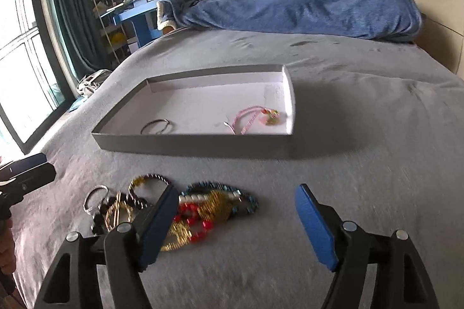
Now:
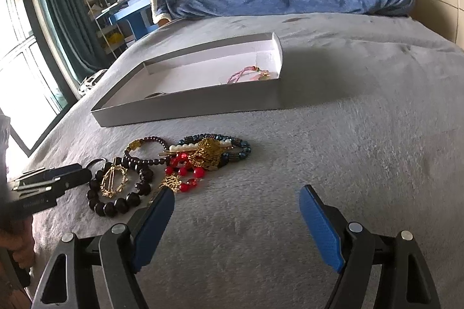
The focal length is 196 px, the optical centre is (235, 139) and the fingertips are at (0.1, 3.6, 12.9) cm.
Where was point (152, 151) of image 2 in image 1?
[157, 190]
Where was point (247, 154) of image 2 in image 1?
[254, 210]
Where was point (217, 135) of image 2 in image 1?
[225, 185]
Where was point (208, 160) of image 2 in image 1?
[217, 215]
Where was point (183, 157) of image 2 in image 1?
[192, 208]
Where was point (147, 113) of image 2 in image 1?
[150, 146]
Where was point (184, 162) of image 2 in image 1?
[193, 212]
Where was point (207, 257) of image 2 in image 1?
[216, 304]
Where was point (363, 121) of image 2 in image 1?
[366, 178]
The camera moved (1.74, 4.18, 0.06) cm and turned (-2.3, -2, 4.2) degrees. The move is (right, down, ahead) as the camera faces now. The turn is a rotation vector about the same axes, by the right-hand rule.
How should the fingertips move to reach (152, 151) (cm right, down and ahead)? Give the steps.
Match in image 1: (157, 190)
Lens distortion: too large to triangulate
Estimated depth ≈ 20.3 cm
Right of the camera ≈ -9.2 cm
Down from the camera ≈ 1.3 cm
From the fingertips = (right, down, depth) − fingertips = (-9.2, 1.3, 20.3) − (0.1, 3.6, 12.9) = (-9.3, -2.3, 7.4) cm
Would the fingertips close on that exact spot? no
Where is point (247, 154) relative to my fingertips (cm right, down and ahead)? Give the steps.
Match in image 1: (254, 210)
Lens distortion: small
Corrected for the turn = (254, 210) rotated by (2.3, 2, -4.2) degrees = (265, 200)
Disparity in y = 200 − 154 = 46 px
Pixels from centre = 200 − 139 = 61 px
Depth = (focal length × move down − pixels from centre × move ahead) ÷ disparity = (196 × 4.18 − 61 × 0.06) ÷ 46 = (819.28 − 3.66) ÷ 46 = 815.62 ÷ 46 = 17.7 cm
Right of the camera = (x − centre x) × depth ÷ focal length = (247 − 235) × 17.7 ÷ 196 = 1.1 cm
Down from the camera = (y − centre y) × depth ÷ focal length = (154 − 139) × 17.7 ÷ 196 = 1.4 cm
From the fingertips = (right, down, depth) − fingertips = (1.1, 1.4, 17.7) − (0.1, 3.6, 12.9) = (1.0, -2.2, 4.8) cm
Would the fingertips close on that exact spot? no
